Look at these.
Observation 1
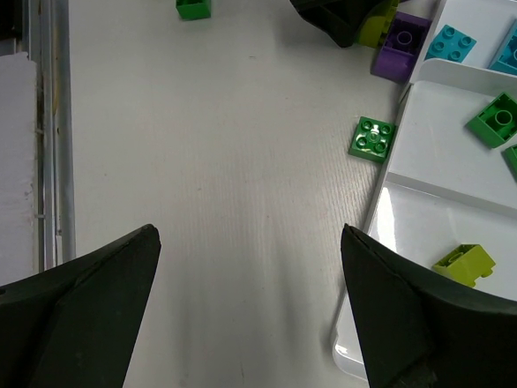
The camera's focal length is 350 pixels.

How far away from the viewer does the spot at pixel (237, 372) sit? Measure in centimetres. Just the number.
30.4
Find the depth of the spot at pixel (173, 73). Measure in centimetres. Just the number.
36.3
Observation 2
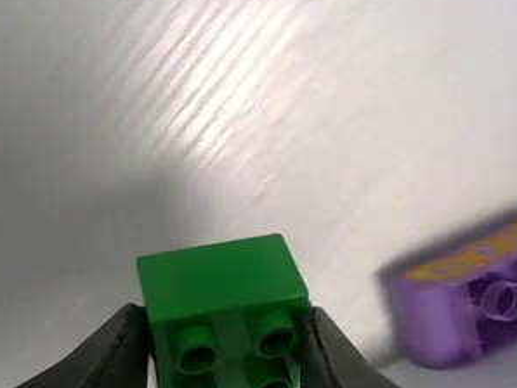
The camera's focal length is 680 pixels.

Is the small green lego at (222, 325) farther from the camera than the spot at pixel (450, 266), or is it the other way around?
spot at pixel (450, 266)
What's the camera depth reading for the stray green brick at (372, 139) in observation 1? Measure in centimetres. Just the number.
30.2
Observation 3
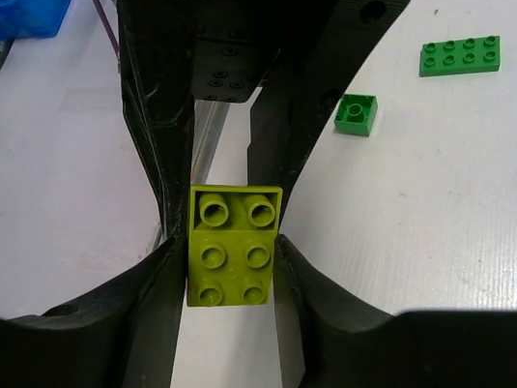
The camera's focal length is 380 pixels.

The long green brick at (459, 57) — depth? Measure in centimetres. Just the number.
34.9
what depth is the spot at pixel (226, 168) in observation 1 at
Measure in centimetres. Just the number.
33.7
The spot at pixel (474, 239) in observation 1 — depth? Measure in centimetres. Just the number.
28.9
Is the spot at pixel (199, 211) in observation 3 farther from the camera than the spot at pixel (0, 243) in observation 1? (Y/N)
N
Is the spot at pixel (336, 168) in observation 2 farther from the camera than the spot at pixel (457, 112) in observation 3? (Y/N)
N
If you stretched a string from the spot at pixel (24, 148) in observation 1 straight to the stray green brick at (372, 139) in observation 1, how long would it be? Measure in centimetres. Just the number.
35.9
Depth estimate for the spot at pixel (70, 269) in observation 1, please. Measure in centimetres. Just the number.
9.5
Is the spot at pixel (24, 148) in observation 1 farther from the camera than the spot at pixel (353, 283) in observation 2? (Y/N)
Y
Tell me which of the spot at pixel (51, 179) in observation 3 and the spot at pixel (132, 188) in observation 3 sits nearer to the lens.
spot at pixel (132, 188) in observation 3
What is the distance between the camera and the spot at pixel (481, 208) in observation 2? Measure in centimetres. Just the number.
22.8
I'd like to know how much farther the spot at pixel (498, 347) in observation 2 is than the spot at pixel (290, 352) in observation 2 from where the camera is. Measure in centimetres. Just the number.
7.4
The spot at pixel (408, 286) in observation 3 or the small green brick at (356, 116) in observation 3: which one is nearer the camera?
spot at pixel (408, 286) in observation 3
